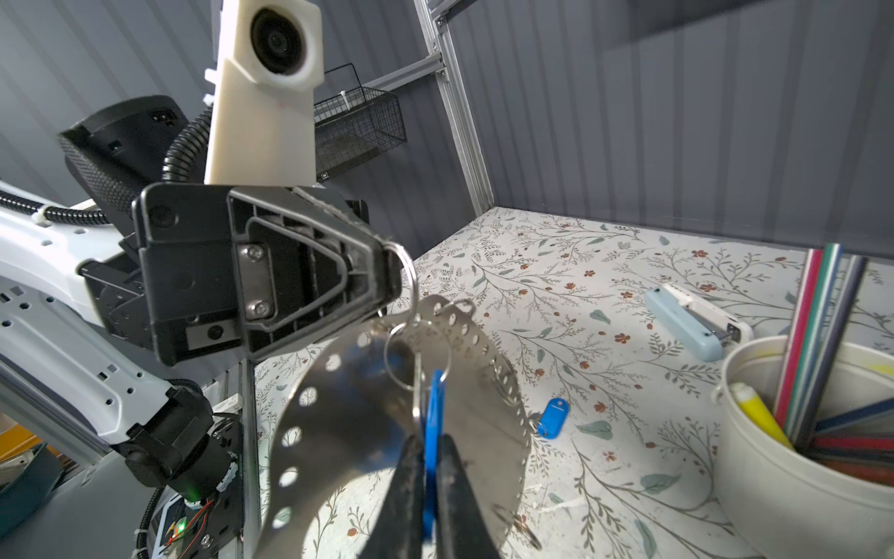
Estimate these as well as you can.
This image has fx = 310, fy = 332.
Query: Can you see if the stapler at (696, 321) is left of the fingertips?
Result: no
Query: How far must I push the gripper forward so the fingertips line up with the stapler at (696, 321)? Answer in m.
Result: 0.217 metres
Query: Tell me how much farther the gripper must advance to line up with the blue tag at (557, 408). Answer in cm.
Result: 18.4 centimetres
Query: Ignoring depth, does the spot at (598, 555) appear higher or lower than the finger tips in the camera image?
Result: lower
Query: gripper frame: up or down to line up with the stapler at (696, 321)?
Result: down
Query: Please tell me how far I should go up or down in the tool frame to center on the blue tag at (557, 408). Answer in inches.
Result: 7.7 inches down
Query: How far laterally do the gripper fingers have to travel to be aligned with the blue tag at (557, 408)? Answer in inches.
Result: 5.7 inches to the right
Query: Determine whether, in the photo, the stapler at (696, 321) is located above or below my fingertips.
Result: above
